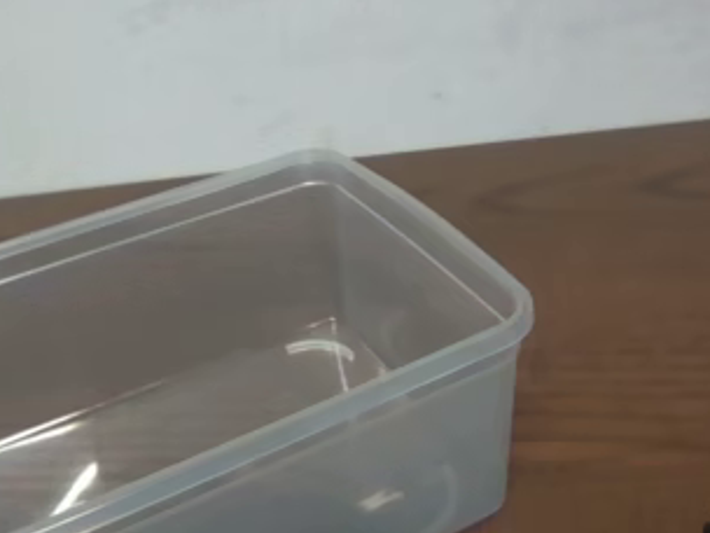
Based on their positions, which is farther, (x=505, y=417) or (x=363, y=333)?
(x=363, y=333)

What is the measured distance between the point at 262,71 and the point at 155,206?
270 mm

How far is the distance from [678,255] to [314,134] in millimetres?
298

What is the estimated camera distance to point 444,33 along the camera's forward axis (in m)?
0.573

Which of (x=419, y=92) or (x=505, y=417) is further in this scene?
(x=419, y=92)

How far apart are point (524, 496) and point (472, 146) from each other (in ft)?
1.183

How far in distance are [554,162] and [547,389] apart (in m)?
0.255

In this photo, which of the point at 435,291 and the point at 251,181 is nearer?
the point at 435,291

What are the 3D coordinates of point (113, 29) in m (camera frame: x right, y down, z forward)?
(-0.185, -0.181, 0.577)

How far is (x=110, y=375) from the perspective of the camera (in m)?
0.385

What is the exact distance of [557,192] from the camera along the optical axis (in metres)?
0.530

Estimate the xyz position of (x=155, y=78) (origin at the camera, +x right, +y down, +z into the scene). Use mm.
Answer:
(-158, -148, 596)

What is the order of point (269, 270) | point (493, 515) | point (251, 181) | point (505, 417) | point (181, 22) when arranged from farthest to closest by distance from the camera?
point (181, 22) → point (269, 270) → point (251, 181) → point (493, 515) → point (505, 417)

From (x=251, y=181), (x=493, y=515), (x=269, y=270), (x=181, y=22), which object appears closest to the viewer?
(x=493, y=515)

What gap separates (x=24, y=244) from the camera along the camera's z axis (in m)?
0.335

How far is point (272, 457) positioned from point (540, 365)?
0.644 feet

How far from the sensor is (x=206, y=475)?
21.2cm

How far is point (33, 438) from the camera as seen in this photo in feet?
1.228

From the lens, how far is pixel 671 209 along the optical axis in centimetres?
49.1

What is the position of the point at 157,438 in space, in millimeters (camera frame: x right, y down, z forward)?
(-97, 84, 366)

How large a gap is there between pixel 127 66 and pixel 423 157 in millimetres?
244

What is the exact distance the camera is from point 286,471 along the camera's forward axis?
0.737ft

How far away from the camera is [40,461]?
0.361 metres
